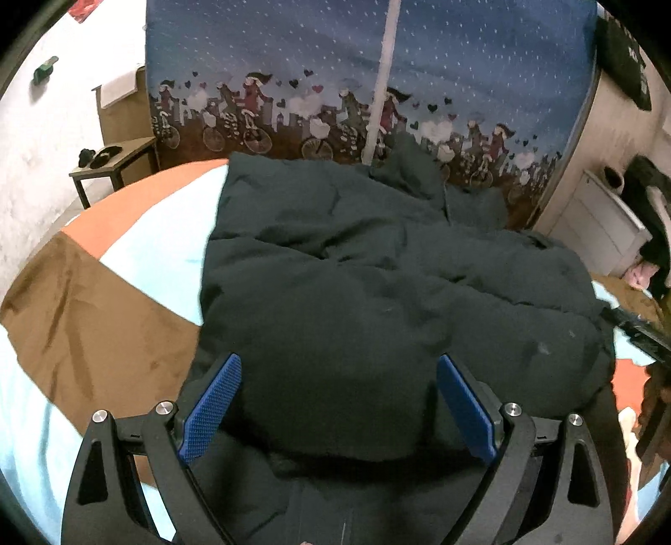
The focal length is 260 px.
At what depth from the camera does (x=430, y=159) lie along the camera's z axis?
12.21 inches

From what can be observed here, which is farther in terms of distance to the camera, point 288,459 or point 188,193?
point 188,193

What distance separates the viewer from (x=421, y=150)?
0.306 meters

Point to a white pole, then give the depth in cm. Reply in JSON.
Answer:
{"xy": [384, 79], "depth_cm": 50.4}

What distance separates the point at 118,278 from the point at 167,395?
0.112 meters

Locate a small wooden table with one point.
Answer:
(117,159)

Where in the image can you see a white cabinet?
(599, 218)

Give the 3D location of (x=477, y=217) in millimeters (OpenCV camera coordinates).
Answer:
(189, -88, 305)

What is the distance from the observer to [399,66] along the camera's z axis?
0.471m

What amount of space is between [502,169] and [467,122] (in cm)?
22.8

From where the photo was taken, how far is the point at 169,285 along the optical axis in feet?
0.593

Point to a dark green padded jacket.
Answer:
[377,273]

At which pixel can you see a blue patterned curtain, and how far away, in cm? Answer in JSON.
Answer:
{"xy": [335, 84], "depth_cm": 52.3}

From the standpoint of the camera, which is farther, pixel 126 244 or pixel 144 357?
pixel 126 244

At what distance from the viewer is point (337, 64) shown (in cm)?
47.8

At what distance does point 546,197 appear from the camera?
2.614ft

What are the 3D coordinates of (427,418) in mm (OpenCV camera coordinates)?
(44, 66, 108)

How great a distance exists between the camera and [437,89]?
0.506 metres

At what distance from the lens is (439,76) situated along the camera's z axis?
478 millimetres

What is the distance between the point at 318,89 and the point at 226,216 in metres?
0.579

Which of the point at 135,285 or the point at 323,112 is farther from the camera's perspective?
the point at 323,112

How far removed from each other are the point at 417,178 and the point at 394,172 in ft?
0.096
